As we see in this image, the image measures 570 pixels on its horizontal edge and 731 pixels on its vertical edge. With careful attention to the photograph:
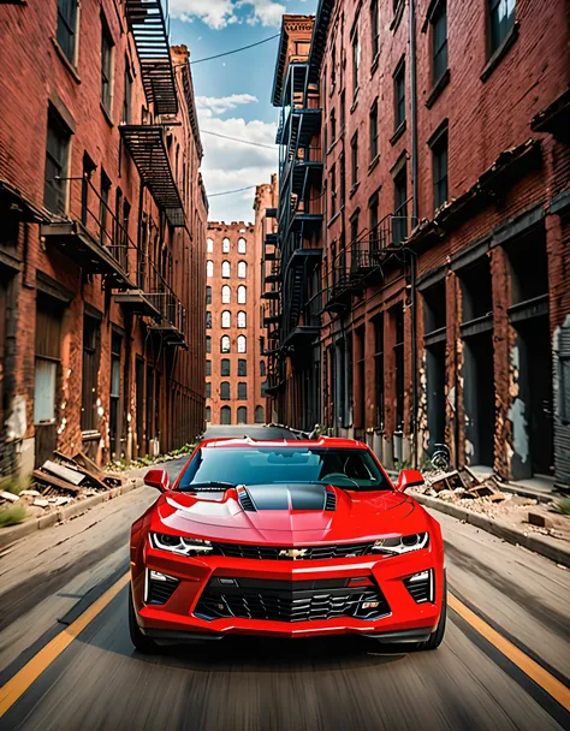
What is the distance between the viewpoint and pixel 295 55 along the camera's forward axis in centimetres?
4453

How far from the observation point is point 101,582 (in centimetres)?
604

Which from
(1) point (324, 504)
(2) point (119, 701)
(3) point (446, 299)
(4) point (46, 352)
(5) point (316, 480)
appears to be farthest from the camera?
(3) point (446, 299)

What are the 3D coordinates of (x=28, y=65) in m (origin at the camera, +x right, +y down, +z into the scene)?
(-4.62, -5.40, 12.11)

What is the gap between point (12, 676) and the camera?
3760 millimetres

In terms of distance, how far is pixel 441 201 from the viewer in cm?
1756

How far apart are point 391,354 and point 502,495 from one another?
10.7 m

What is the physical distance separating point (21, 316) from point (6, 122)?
127 inches

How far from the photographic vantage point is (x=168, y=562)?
151 inches

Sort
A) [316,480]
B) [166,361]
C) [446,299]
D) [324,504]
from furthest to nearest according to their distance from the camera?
[166,361] → [446,299] → [316,480] → [324,504]

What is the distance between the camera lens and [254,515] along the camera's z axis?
4098 millimetres

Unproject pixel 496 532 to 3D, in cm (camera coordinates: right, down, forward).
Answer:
(280, 221, 892)

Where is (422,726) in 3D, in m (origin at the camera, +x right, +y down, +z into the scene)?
(0.64, 1.67, 3.11)

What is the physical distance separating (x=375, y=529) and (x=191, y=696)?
4.40 feet

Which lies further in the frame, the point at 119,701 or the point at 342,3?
the point at 342,3

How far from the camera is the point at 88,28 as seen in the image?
16281 mm

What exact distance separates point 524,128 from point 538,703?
11.1 meters

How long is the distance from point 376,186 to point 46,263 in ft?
46.0

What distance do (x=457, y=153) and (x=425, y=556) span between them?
13.8m

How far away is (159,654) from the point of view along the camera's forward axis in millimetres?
4086

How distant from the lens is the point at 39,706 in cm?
334

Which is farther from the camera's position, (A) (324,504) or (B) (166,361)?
(B) (166,361)

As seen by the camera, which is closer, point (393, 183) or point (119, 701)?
point (119, 701)
